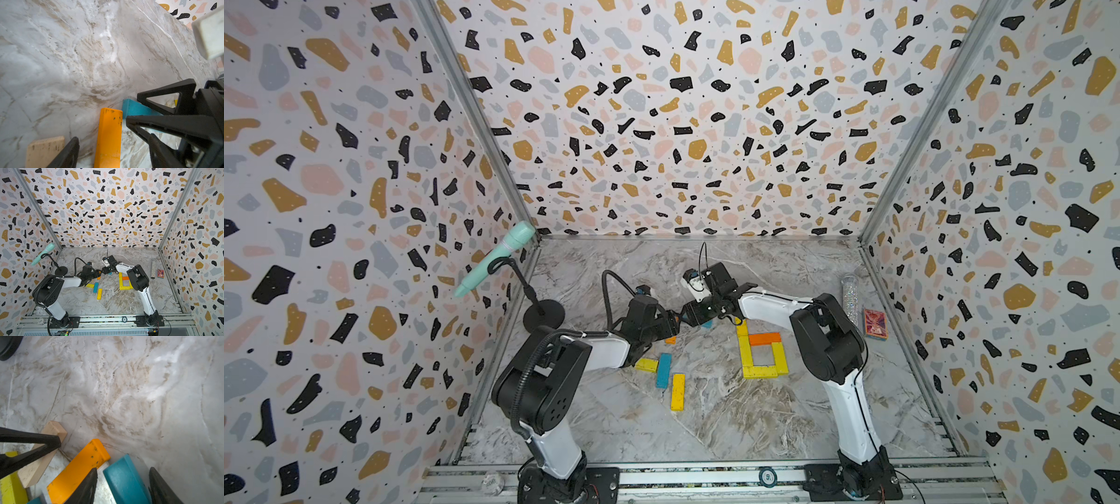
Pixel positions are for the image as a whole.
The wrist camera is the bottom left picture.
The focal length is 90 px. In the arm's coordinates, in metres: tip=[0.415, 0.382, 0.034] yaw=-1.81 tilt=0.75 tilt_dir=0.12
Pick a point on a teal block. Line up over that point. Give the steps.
Teal block: pixel (124, 481)
Going straight down, the gripper lands at: (124, 473)
Gap right in the picture ≈ 0.001 m
Gap up in the picture ≈ -0.006 m
Picture right, in the arm's axes = (cos(yaw), sin(yaw)) = (cos(-1.81), sin(-1.81)) = (-0.237, -0.972)
Picture up, in the arm's axes = (-sin(yaw), cos(yaw)) = (0.972, -0.237)
Move = gap right × picture right + gap up × picture up = 0.001 × (-0.237, -0.972) + (-0.006) × (0.972, -0.237) = (-0.006, 0.000) m
Goal = tip + move = (0.415, 0.382) + (-0.006, 0.000) = (0.409, 0.382) m
Distance to move = √((-0.006)² + 0.000²) = 0.006 m
Already lined up (within 0.02 m)? 0.006 < 0.02, so yes
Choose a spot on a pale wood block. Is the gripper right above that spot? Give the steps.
Pale wood block: pixel (38, 466)
Going straight down, the gripper lands at: (124, 473)
Gap right in the picture ≈ -0.121 m
Gap up in the picture ≈ -0.003 m
Picture right, in the arm's axes = (cos(yaw), sin(yaw)) = (cos(-1.81), sin(-1.81)) = (-0.237, -0.972)
Picture up, in the arm's axes = (-sin(yaw), cos(yaw)) = (0.972, -0.237)
Move = gap right × picture right + gap up × picture up = -0.121 × (-0.237, -0.972) + (-0.003) × (0.972, -0.237) = (0.026, 0.118) m
Goal = tip + move = (0.415, 0.382) + (0.026, 0.118) = (0.441, 0.500) m
Distance to move = √(0.026² + 0.118²) = 0.121 m
Lined up (within 0.02 m)? 0.121 ≥ 0.02, so no
